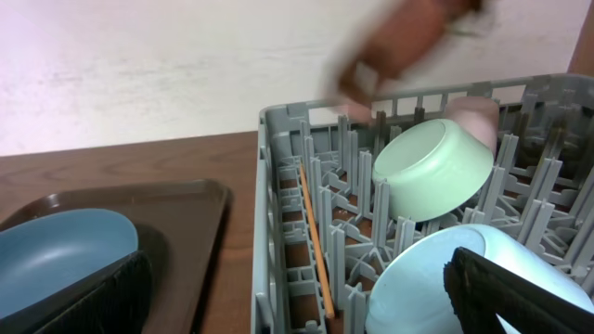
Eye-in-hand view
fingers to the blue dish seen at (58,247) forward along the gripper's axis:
19.7 centimetres
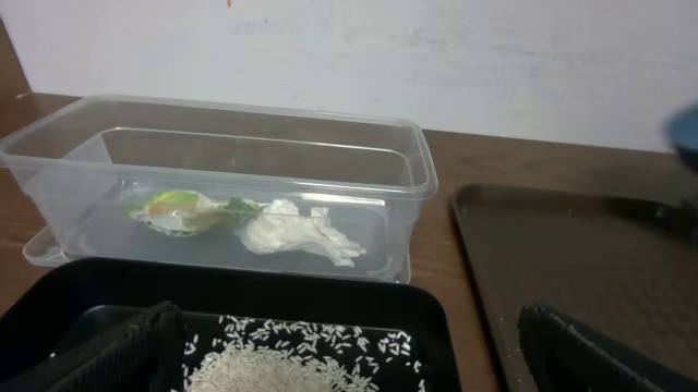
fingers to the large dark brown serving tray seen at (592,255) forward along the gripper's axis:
22.0 centimetres
